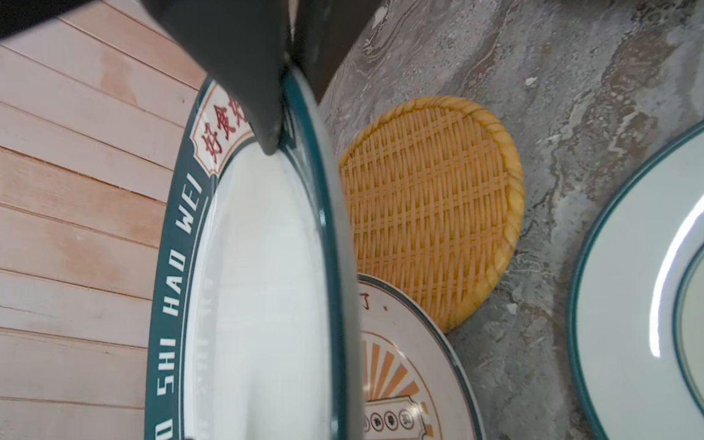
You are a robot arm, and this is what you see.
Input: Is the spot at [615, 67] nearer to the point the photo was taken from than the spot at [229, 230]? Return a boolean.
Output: false
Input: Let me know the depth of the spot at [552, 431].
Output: roughly 24.0cm
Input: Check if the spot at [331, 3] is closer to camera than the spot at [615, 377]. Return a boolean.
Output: true
